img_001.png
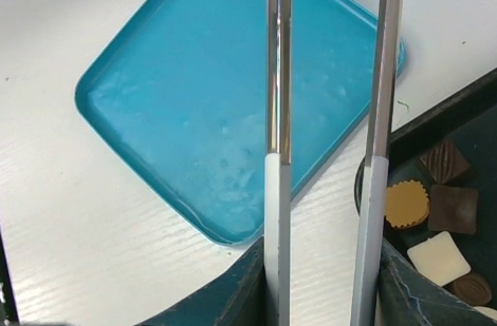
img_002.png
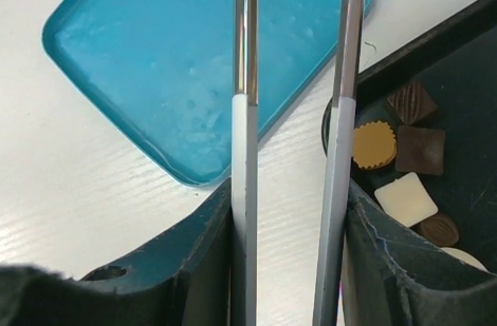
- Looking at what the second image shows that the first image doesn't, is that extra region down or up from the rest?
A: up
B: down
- B
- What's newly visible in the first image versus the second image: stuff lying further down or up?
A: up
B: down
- A
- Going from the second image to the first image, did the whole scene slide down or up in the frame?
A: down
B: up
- A
